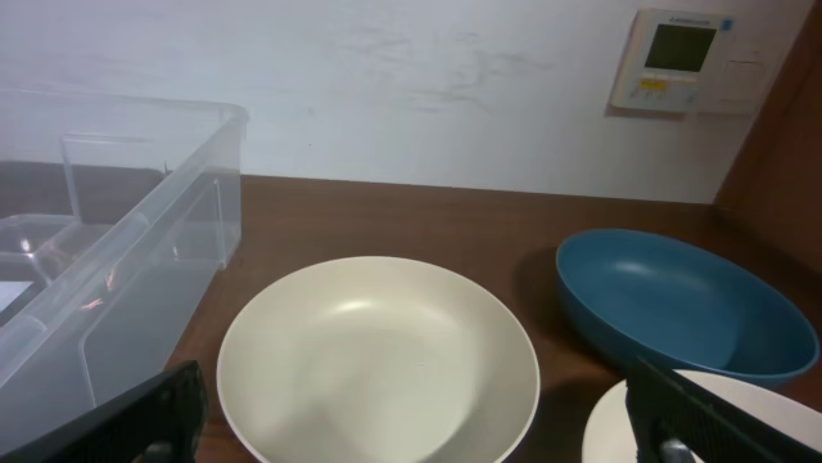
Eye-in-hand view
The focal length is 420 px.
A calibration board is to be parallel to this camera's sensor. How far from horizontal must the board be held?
61°
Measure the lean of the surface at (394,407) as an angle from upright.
89°
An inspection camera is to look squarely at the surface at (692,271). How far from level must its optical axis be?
21°
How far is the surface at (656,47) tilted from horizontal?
90°
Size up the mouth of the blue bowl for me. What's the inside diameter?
7 inches
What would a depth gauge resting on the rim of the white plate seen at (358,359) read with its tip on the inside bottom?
2 inches
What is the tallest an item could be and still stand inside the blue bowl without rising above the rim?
2 inches
